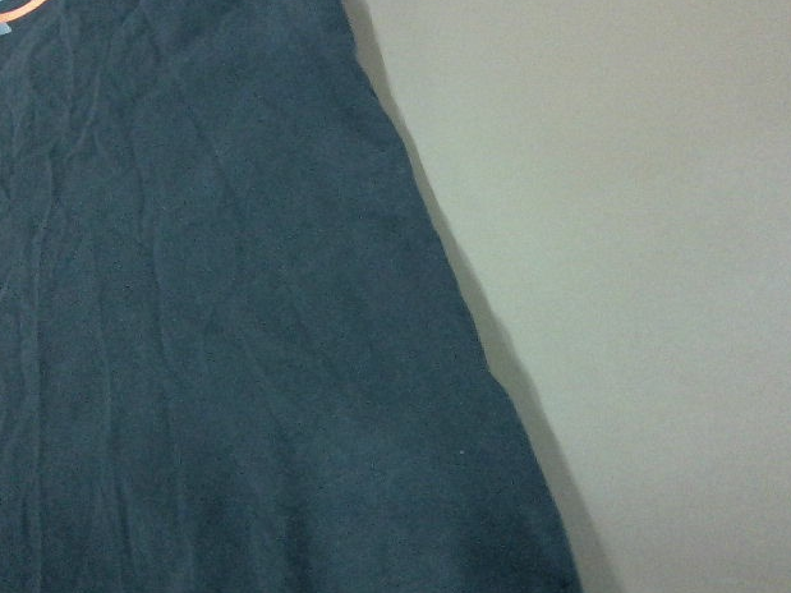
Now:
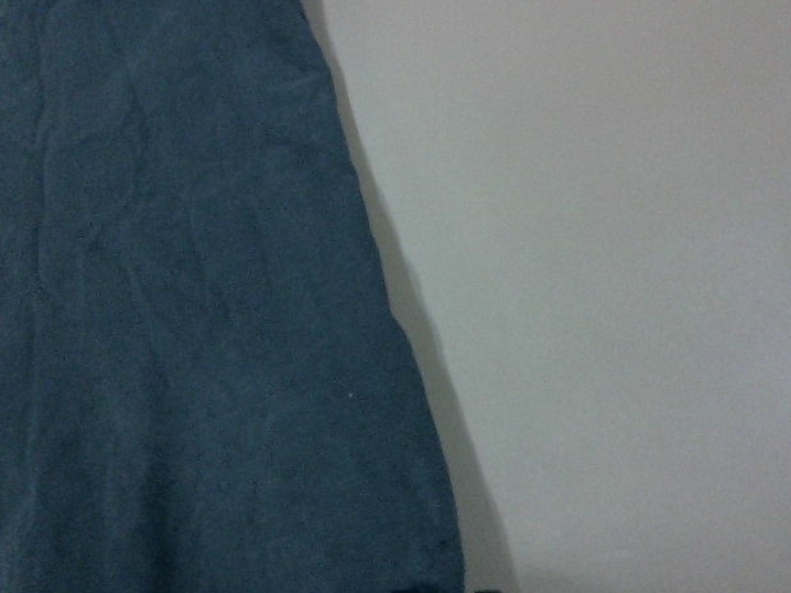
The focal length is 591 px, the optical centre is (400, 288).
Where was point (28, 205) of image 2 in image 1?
[145, 291]
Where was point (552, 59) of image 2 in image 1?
[613, 114]
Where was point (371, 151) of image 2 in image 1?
[450, 217]
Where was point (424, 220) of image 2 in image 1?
[509, 280]
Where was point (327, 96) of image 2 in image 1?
[404, 168]
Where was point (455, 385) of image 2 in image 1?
[556, 436]
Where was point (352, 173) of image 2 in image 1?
[436, 241]
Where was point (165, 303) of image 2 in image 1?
[281, 375]
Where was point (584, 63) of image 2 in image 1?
[645, 116]
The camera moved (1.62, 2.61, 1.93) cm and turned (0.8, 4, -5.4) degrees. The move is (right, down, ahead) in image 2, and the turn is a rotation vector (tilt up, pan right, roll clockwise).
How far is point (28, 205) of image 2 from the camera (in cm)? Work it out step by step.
Same point in image 1: (145, 291)
Lens distortion: small
With the camera's turn undone = (145, 291) rotated by (-0.8, -4, 5.4) degrees = (95, 273)
Parallax in y = 273 − 205 = 68 px
Pixels from centre = 273 − 288 = -15 px
Depth = (focal length × move down − pixels from centre × move ahead) / parallax = (591 × 2.61 − (-15) × 1.93) / 68 = (1542.51 − (-28.95)) / 68 = 1571.46 / 68 = 23.1 cm
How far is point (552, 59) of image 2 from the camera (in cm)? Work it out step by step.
Same point in image 1: (613, 114)
Lens distortion: small
With the camera's turn undone = (613, 114) rotated by (-0.8, -4, 5.4) degrees = (581, 145)
Parallax in y = 145 − 59 = 86 px
Pixels from centre = 145 − 288 = -143 px
Depth = (focal length × move down − pixels from centre × move ahead) / parallax = (591 × 2.61 − (-143) × 1.93) / 86 = (1542.51 − (-275.99)) / 86 = 1818.5 / 86 = 21.1 cm
